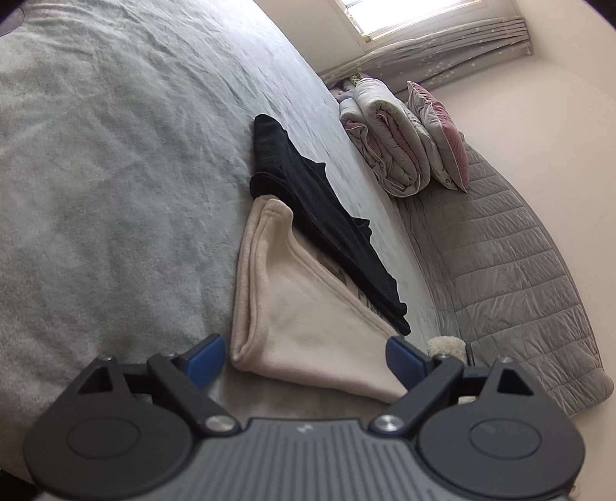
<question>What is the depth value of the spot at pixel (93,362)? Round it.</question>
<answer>Close to 8 centimeters.</answer>
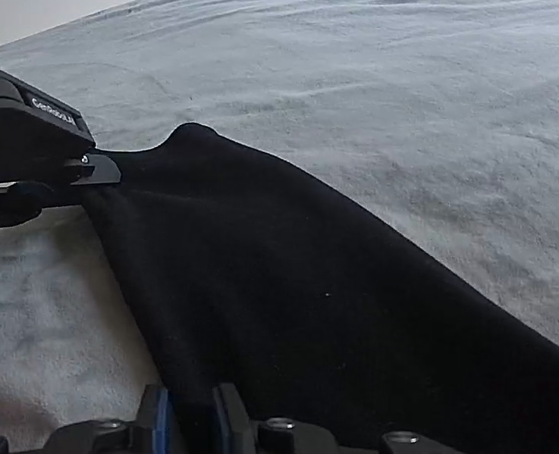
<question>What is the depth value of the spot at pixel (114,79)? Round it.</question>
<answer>Close to 51 centimeters.</answer>
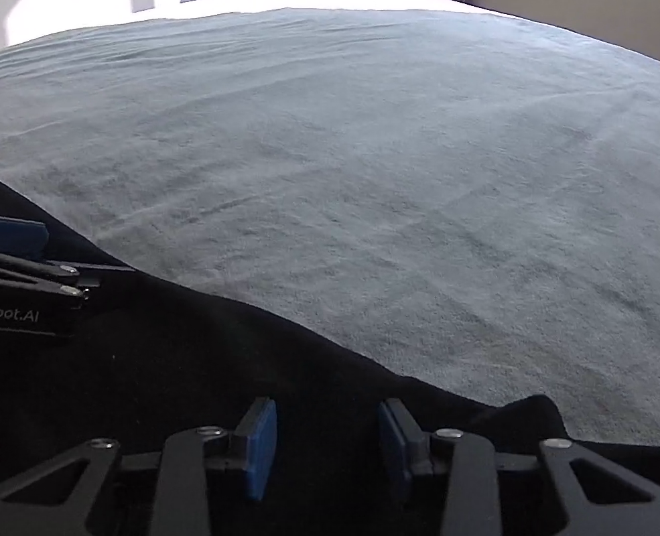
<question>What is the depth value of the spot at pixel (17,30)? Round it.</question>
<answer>Close to 123 centimeters.</answer>
